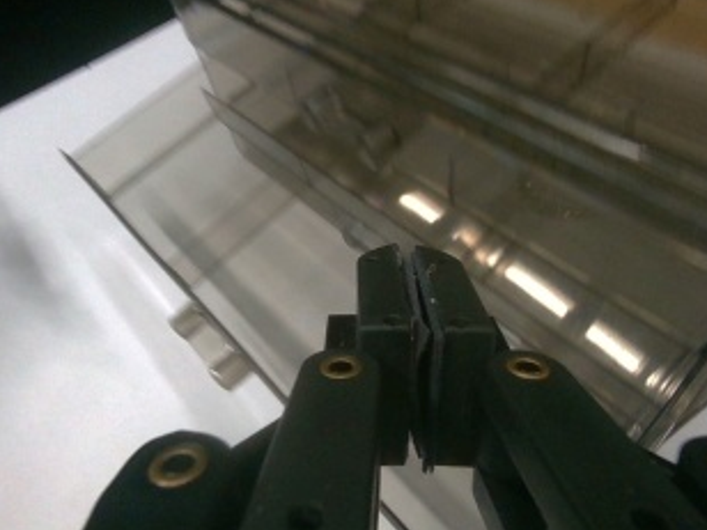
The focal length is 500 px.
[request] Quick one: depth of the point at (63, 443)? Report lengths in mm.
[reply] The point at (63, 443) sits about 198 millimetres away.
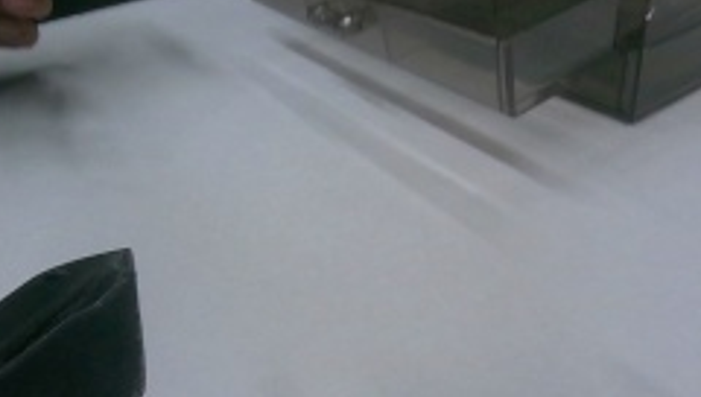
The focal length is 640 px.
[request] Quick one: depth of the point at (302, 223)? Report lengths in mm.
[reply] The point at (302, 223) sits about 256 millimetres away.
